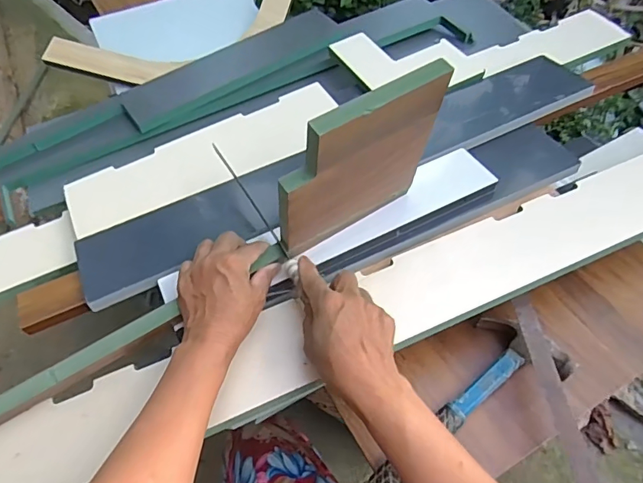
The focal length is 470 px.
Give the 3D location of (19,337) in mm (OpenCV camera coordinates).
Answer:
(-696, 220, 1055)

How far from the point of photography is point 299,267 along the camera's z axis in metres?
0.464

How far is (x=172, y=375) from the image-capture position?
384 millimetres

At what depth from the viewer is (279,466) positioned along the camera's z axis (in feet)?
1.779

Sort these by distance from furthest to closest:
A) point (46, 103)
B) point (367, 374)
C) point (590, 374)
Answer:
point (46, 103) > point (590, 374) > point (367, 374)

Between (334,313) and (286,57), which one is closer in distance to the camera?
(334,313)

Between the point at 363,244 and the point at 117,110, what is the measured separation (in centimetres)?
44.9

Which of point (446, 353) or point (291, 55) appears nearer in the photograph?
point (446, 353)

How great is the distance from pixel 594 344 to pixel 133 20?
3.148ft

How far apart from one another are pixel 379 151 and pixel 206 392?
258 mm

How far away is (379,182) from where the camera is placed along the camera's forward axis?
48.8cm

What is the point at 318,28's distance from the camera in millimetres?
781

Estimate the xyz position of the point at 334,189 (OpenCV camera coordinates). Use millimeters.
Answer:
(11, -48, 432)

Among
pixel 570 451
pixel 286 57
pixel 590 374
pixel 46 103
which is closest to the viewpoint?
pixel 570 451

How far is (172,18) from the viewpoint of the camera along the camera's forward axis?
3.080ft

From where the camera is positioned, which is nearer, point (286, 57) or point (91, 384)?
point (91, 384)

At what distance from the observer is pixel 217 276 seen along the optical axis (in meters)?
0.429

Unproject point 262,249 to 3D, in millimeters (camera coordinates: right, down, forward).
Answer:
(-61, 8, 475)

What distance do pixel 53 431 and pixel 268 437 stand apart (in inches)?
9.88

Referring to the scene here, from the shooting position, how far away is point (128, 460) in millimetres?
315

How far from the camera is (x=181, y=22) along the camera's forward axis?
0.940 meters

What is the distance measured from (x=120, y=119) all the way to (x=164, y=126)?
67 mm

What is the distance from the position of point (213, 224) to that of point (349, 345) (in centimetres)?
25.5
